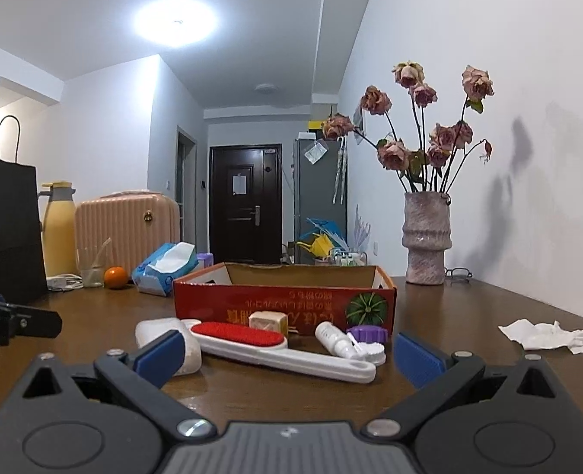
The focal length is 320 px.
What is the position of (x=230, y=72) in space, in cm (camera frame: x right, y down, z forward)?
(-73.6, -201.0, 349.1)

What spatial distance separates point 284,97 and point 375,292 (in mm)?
4477

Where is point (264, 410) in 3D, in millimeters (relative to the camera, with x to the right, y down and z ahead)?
(-23, 147, 245)

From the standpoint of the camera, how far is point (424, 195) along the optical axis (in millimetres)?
756

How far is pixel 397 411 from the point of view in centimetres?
5.9

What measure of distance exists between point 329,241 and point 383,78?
5.212ft

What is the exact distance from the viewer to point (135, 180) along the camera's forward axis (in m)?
2.861

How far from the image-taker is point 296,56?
313.5 centimetres

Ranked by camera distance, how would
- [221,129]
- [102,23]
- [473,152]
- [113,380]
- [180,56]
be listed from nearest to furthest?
[113,380] → [473,152] → [102,23] → [180,56] → [221,129]

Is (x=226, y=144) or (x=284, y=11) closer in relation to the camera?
(x=284, y=11)

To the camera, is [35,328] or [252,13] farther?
[252,13]

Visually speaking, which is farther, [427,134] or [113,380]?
[427,134]

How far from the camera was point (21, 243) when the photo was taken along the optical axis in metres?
0.536

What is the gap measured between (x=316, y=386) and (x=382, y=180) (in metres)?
1.903

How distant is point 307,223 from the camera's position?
3319mm

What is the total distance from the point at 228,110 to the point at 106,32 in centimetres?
267.9

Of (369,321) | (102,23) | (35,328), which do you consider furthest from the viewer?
(102,23)

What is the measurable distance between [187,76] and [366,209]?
110.01 inches

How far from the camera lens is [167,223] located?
80.8 centimetres

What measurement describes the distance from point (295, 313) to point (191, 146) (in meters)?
4.419

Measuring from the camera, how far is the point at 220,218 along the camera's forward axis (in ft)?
16.721

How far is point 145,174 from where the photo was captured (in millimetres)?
2864

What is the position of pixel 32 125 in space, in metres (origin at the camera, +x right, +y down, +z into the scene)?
(-3.158, -1.441, 2.810)
